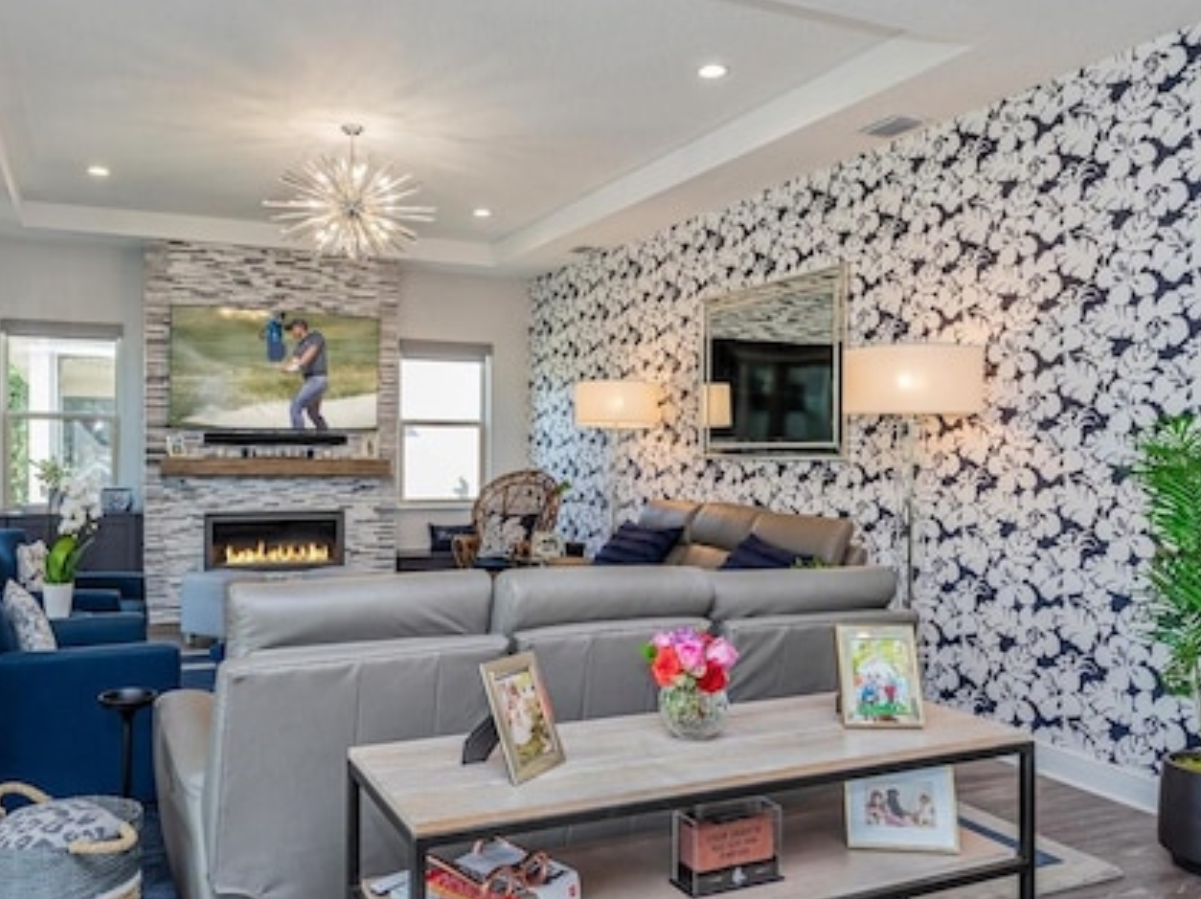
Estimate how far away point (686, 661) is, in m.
2.07
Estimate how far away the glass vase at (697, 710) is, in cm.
207.8
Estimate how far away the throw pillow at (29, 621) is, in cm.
366.6
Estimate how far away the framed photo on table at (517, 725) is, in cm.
188.9
